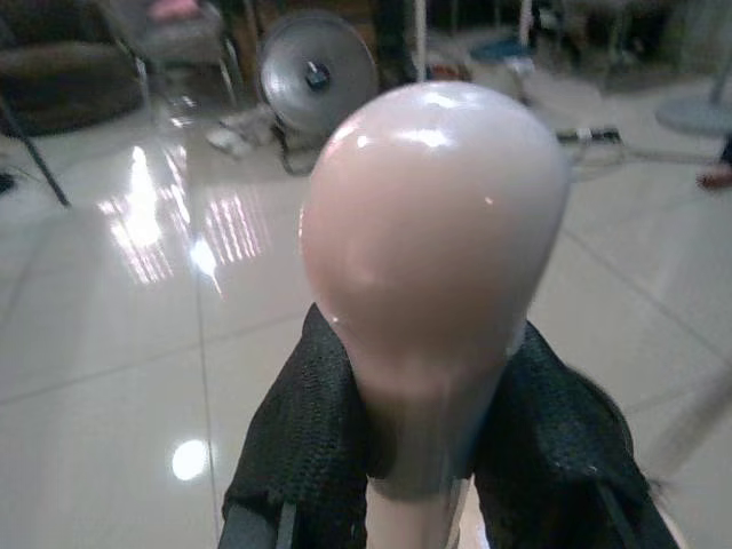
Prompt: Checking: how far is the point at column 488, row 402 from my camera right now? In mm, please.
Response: 63 mm

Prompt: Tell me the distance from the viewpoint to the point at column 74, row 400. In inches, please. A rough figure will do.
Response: 38 in

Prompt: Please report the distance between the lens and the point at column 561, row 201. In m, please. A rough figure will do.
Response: 0.07 m

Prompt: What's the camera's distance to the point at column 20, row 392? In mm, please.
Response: 987 mm

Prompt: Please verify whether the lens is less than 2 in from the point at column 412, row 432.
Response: no

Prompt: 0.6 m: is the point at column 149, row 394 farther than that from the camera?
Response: yes

